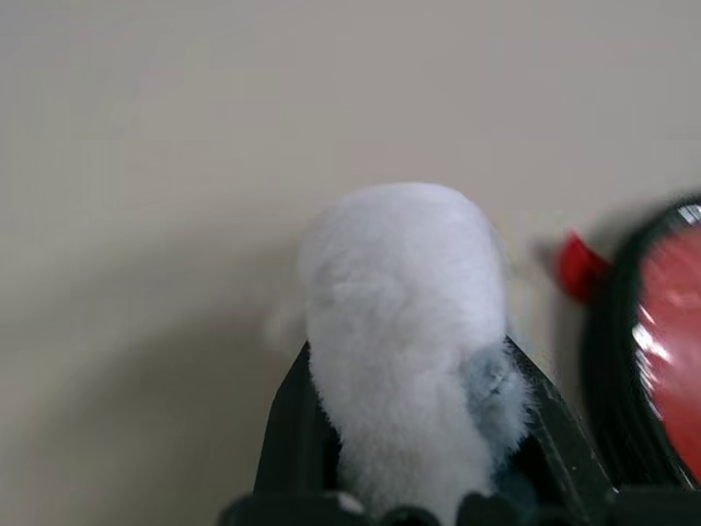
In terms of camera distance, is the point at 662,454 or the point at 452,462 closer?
the point at 452,462

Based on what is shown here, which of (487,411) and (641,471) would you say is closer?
(487,411)

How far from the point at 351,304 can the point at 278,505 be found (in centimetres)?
3.0

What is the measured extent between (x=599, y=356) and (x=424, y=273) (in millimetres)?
114

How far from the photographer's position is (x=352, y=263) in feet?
0.23

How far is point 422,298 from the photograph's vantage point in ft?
0.21

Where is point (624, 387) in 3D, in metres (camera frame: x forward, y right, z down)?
(0.137, 0.088, 0.040)

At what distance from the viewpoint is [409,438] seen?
60 millimetres

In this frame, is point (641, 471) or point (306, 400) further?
point (641, 471)

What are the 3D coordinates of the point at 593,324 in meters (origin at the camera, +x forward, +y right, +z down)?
(0.153, 0.087, 0.022)

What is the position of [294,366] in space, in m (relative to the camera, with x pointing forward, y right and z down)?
(0.070, -0.009, 0.017)

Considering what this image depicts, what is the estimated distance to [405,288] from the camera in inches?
2.58

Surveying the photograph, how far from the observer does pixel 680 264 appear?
16.2 cm

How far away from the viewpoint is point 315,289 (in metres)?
0.07

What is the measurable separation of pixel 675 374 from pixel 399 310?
0.446 ft

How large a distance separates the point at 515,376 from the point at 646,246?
132 mm

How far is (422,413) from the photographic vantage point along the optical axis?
0.06 metres

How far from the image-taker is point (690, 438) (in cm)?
13.9

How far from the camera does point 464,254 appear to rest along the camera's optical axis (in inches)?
2.78

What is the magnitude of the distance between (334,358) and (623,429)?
11.9 centimetres
